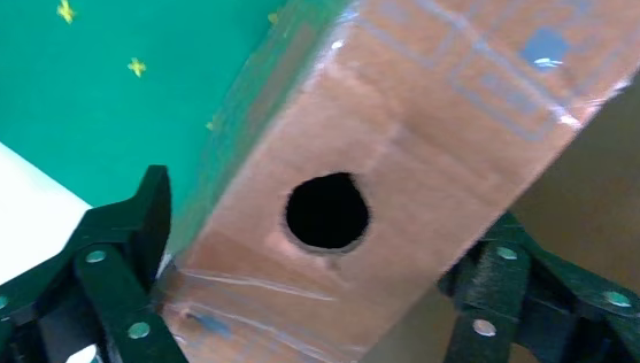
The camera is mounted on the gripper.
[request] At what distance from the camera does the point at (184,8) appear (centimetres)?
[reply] I'd say 32.2 centimetres.
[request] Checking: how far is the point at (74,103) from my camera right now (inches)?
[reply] Depth: 14.1 inches.
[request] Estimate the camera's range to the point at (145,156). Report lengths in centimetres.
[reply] It's about 37.4 centimetres away.
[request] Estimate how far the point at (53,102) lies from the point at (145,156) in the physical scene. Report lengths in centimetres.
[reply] Roughly 8.1 centimetres in a straight line.
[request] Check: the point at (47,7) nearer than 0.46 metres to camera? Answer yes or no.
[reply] Yes.
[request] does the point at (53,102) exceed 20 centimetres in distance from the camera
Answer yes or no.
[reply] Yes.
